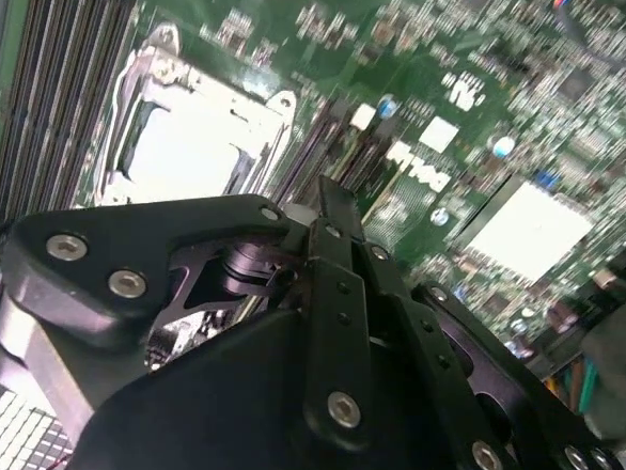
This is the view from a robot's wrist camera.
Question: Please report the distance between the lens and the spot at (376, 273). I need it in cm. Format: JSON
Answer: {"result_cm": 12.2}

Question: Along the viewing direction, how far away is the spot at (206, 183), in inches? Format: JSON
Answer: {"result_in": 7.8}

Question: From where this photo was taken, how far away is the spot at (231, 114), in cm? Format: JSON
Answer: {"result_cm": 18.3}

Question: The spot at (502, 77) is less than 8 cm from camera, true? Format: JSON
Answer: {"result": false}

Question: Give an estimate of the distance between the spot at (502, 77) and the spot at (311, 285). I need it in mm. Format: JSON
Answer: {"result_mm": 139}

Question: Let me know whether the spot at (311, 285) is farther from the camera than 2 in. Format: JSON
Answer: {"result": true}

